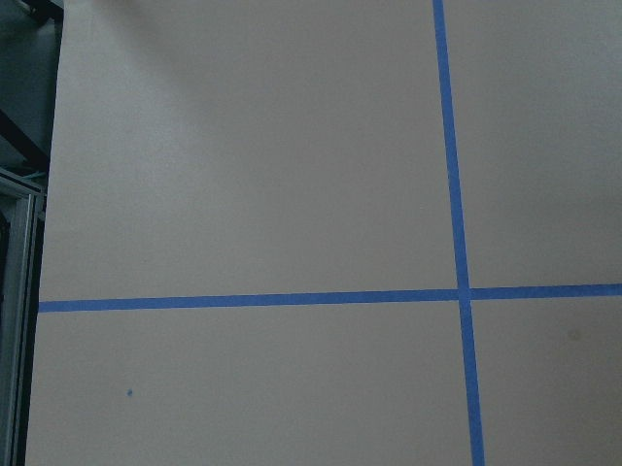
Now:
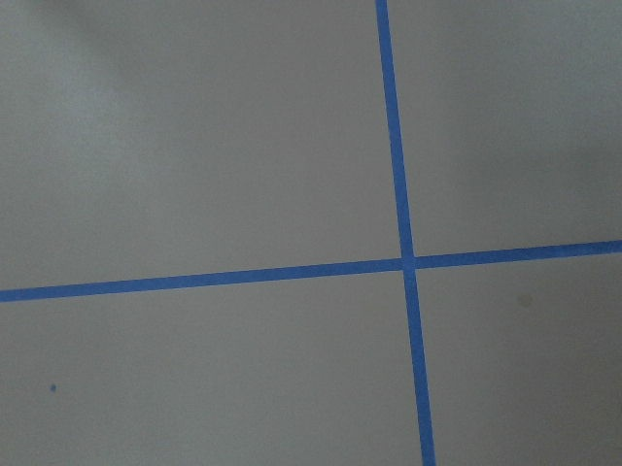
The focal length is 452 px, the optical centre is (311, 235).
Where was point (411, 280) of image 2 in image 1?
[466, 309]
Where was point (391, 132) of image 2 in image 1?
[450, 173]
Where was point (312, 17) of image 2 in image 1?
[380, 68]
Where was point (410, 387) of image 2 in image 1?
[464, 411]
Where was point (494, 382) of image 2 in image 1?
[544, 411]
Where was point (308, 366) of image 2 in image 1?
[367, 385]
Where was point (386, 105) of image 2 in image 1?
[446, 148]
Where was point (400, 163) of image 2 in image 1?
[458, 201]
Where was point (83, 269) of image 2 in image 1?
[163, 284]
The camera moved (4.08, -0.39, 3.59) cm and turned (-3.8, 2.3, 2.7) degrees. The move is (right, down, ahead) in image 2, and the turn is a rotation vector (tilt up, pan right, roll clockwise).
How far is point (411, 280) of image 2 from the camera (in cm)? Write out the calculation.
Match in image 1: (466, 309)
Lens distortion: small
Corrected for the turn = (466, 309) rotated by (3.8, -2.3, -2.7) degrees = (447, 271)
Disparity in x = 447 - 411 = 36 px
Pixels from centre = 447 - 311 = 136 px
Depth = (focal length · move right - pixels from centre · move ahead) / disparity = (452 · 4.08 - 136 · 3.59) / 36 = (1844.16 - 488.24) / 36 = 1355.92 / 36 = 37.7 cm
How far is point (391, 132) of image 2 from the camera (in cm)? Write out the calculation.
Match in image 1: (450, 173)
Lens distortion: small
Corrected for the turn = (450, 173) rotated by (3.8, -2.3, -2.7) degrees = (428, 137)
Disparity in x = 428 - 391 = 37 px
Pixels from centre = 428 - 311 = 117 px
Depth = (focal length · move right - pixels from centre · move ahead) / disparity = (452 · 4.08 - 117 · 3.59) / 37 = (1844.16 - 420.03) / 37 = 1424.13 / 37 = 38.5 cm
